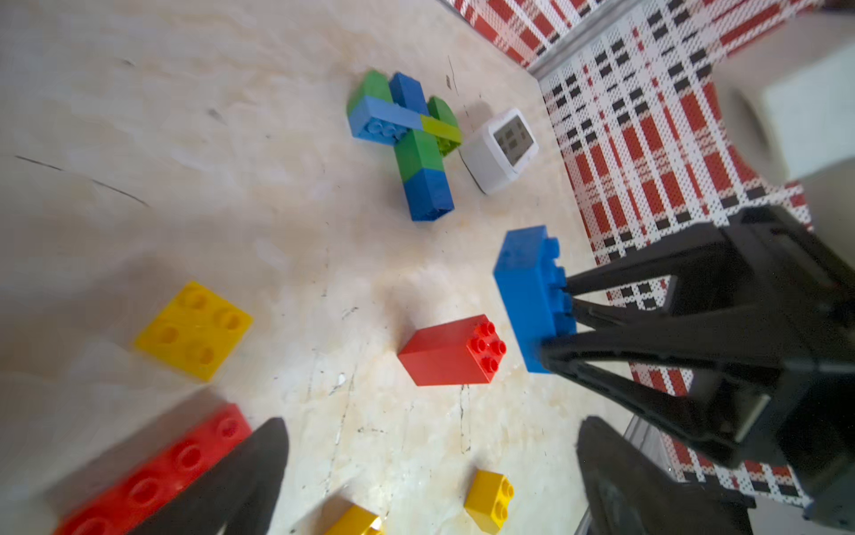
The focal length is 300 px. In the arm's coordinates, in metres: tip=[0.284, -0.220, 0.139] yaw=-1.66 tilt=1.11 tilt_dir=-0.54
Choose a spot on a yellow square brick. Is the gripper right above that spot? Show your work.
Yellow square brick: at (191, 337)
Spot straight below the gripper: (291, 431)
Error right in the image ≈ -0.064 m
Error up in the image ≈ 0.035 m
Image right, in the arm's axes = (cos(yaw), sin(yaw)) = (cos(-1.66), sin(-1.66)) = (-0.089, -0.996)
Image up, in the arm's axes = (-sin(yaw), cos(yaw)) = (0.996, -0.089)
Move = error right × image right + error up × image up = -0.064 × (-0.089, -0.996) + 0.035 × (0.996, -0.089) = (0.041, 0.061) m
Goal = tip + move = (0.284, -0.220) + (0.041, 0.061) = (0.325, -0.159) m
Distance to move = √(0.041² + 0.061²) = 0.073 m
Lined up (within 0.02 m)? 0.073 ≥ 0.02, so no
